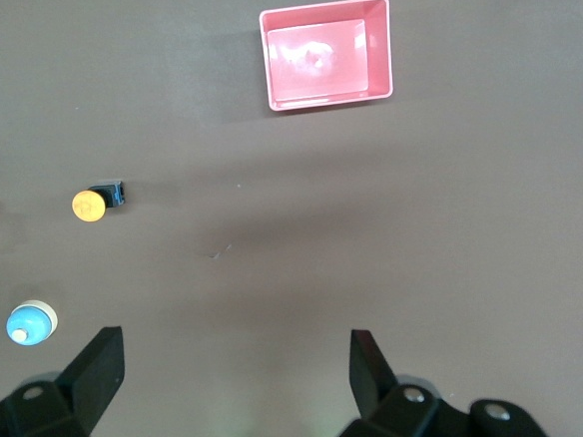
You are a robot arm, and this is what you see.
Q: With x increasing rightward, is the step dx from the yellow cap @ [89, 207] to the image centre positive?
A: yes
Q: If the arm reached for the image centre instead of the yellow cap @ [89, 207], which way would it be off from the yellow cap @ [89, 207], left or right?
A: right
